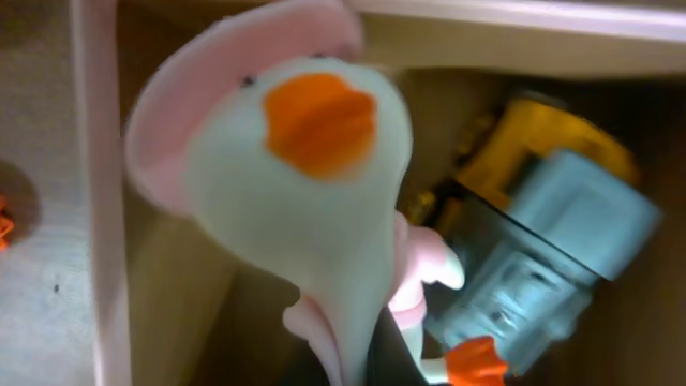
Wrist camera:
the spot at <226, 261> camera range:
21 centimeters
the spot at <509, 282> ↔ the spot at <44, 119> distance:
26 centimeters
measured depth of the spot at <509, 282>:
12 centimeters
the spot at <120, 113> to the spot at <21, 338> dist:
23 centimeters
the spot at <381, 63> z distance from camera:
17 centimeters
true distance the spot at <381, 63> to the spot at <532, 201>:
10 centimeters
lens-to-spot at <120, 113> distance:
11 centimeters
